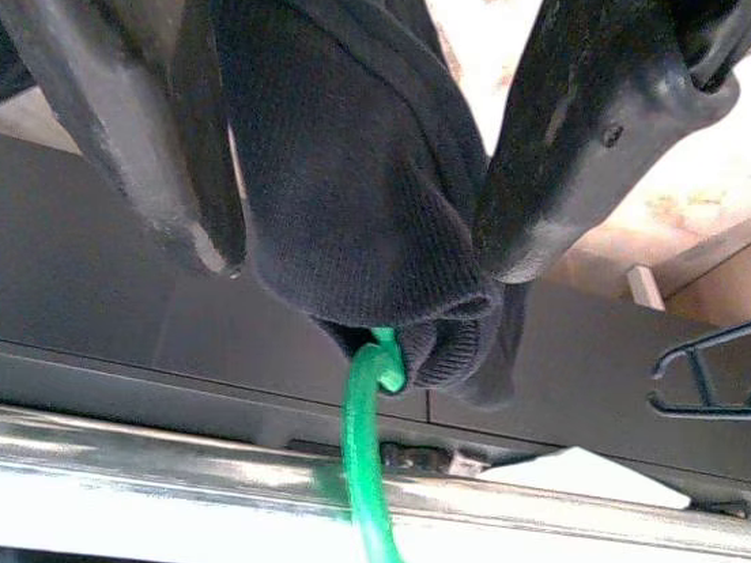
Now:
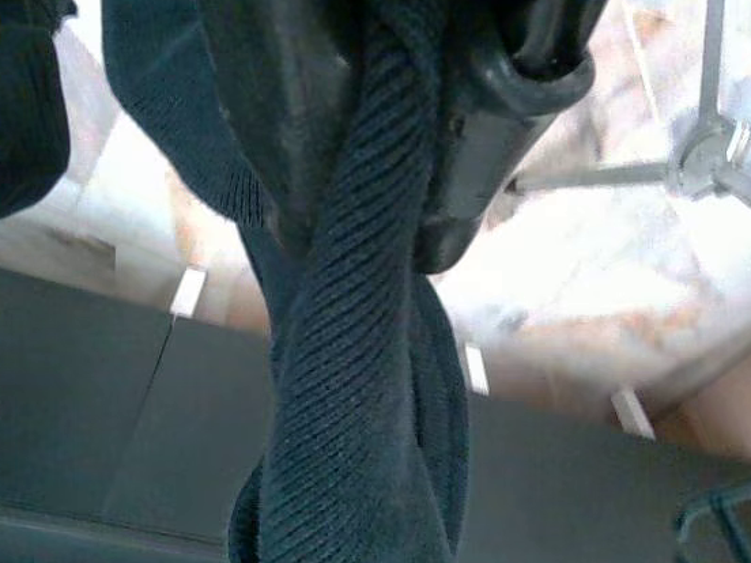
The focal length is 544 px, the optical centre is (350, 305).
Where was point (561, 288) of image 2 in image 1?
hidden
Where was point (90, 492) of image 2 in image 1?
[144, 347]
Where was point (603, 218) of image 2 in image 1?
hidden
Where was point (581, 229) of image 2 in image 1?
hidden
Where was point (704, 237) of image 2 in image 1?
[740, 108]
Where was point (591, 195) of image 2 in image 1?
hidden
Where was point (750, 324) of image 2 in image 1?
out of view
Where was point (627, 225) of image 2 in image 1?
hidden
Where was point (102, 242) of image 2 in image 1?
hidden
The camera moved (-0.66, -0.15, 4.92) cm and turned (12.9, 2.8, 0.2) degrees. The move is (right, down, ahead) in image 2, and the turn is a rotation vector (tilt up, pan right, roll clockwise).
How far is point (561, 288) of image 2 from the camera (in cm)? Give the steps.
In image 1: hidden, so can't triangulate
Depth by eye: about 103.3 cm
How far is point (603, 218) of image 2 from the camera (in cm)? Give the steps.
In image 1: hidden, so can't triangulate
Depth by eye: about 92.9 cm
